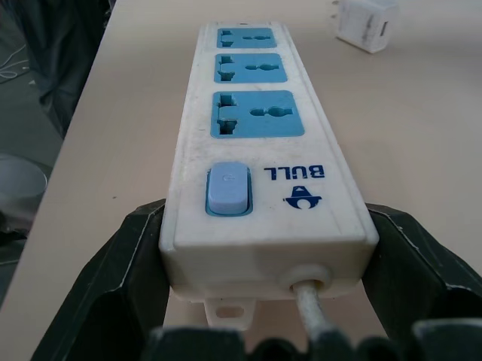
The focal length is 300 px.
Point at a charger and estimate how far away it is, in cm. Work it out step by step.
Position in the image: (366, 22)
Edge pixels: (337, 26), (394, 26)
Span in the image = 394 − 337 = 57 px
Physical span ≈ 4.4 cm
Distance = focal length × physical span ÷ span in the image = 300 × 4.4 ÷ 57 = 23.2 cm
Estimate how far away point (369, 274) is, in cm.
7.9
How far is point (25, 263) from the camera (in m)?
0.127
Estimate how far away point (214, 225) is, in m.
0.073
